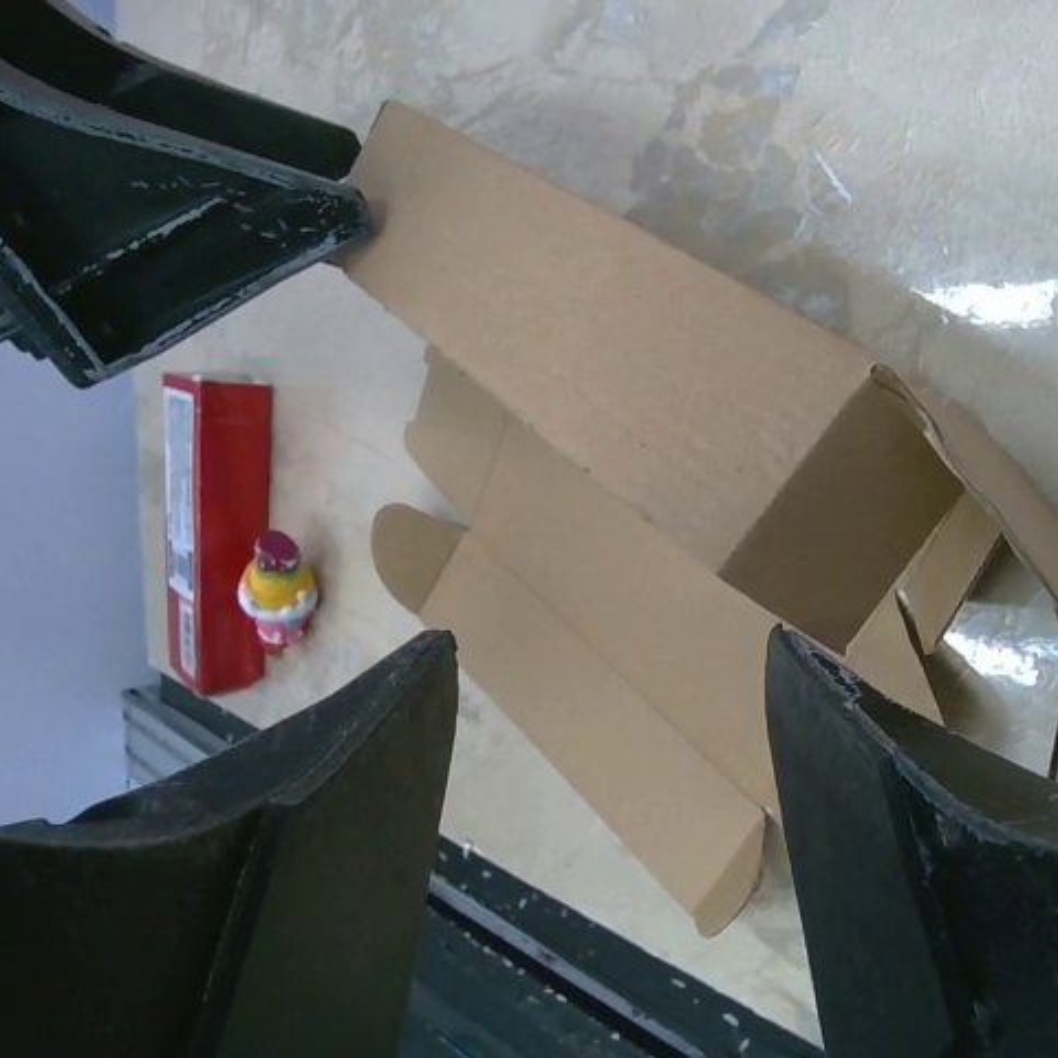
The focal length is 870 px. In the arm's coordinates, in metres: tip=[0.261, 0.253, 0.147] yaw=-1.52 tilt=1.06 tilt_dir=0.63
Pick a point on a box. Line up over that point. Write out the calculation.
Box: at (212, 417)
Where the gripper would land: (934, 586)
Gap right in the picture ≈ -0.392 m
Gap up in the picture ≈ 0.066 m
Picture right, in the arm's axes = (cos(yaw), sin(yaw)) = (cos(-1.52), sin(-1.52)) = (0.051, -0.999)
Picture up, in the arm's axes = (-sin(yaw), cos(yaw)) = (0.999, 0.051)
Move = gap right × picture right + gap up × picture up = -0.392 × (0.051, -0.999) + 0.066 × (0.999, 0.051) = (0.046, 0.395) m
Goal = tip + move = (0.261, 0.253) + (0.046, 0.395) = (0.307, 0.648) m
Length of the move = √(0.046² + 0.395²) = 0.398 m
Already lined up (within 0.02 m)? 0.398 ≥ 0.02, so no
